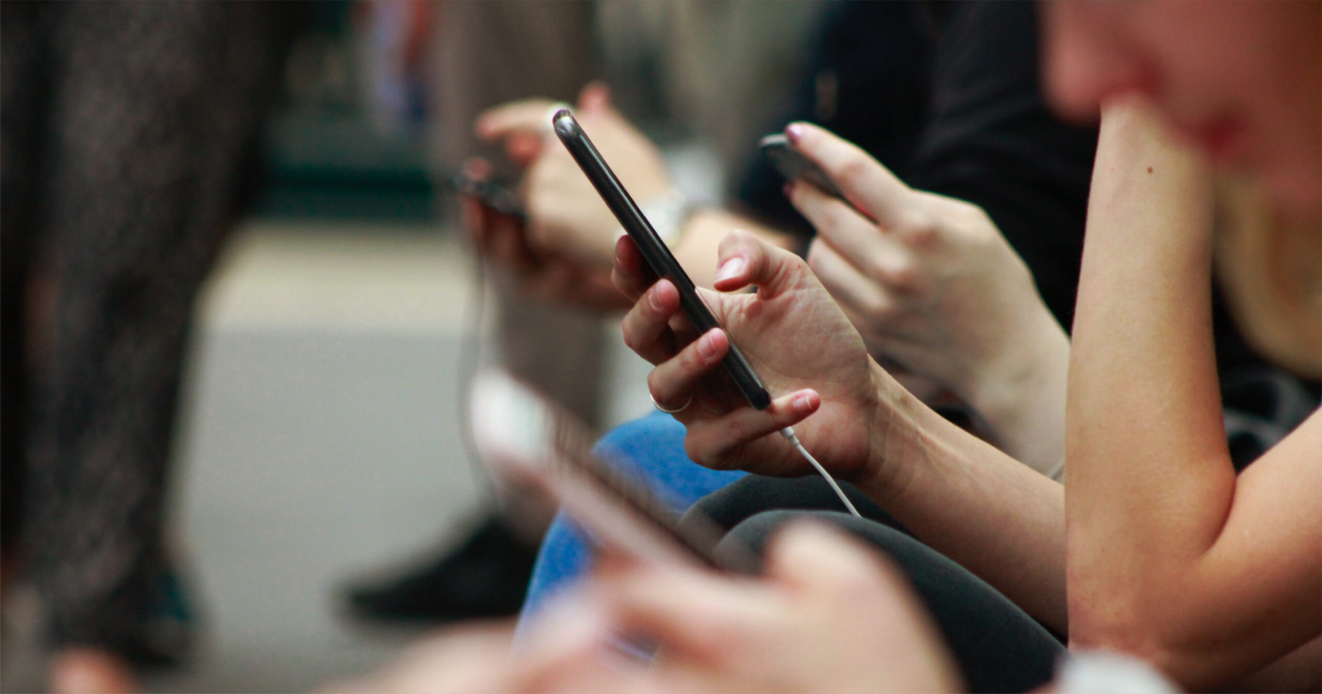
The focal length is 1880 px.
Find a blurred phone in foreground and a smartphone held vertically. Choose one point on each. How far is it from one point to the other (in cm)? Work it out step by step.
Blurred phone in foreground: at (584, 477), depth ≈ 60.6 cm
Smartphone held vertically: at (655, 249), depth ≈ 72.0 cm
Difference in the image plane ≈ 8.3 cm
Depth difference = 72.0 - 60.6 = 11.4 cm
Straight-line distance = √(difference in the image plane² + depth difference²) = √(8.3² + 11.4²) = 14.1 cm
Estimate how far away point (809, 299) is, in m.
0.73
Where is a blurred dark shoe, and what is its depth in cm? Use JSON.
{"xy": [456, 582], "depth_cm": 206.9}
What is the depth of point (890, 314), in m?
0.84
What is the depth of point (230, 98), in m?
1.66
